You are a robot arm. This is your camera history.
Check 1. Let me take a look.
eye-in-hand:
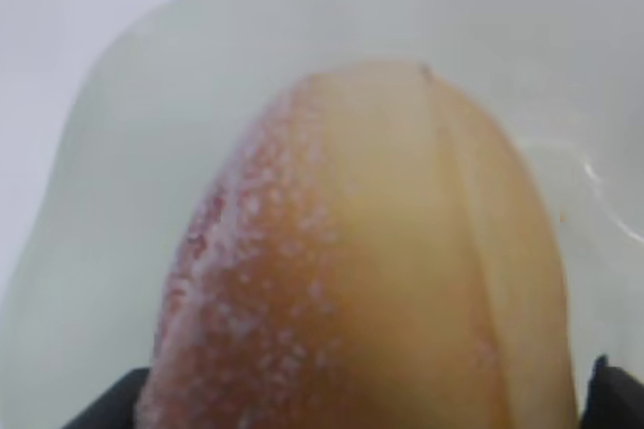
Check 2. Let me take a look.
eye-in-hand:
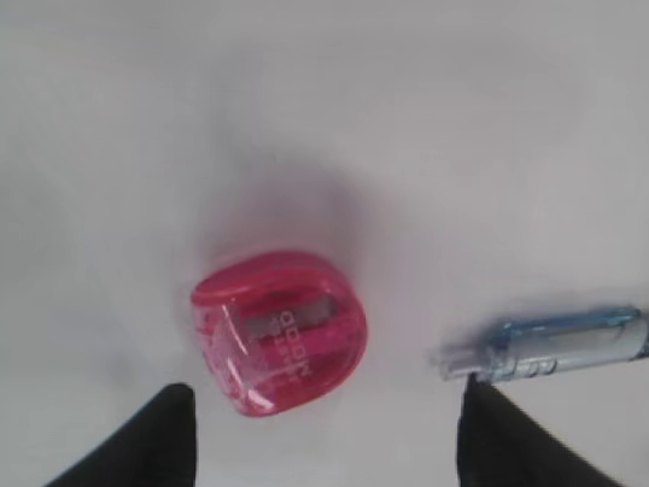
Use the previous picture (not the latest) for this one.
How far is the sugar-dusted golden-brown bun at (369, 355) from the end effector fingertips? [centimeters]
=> approximately 3.7 cm
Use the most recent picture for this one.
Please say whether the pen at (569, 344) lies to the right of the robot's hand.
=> yes
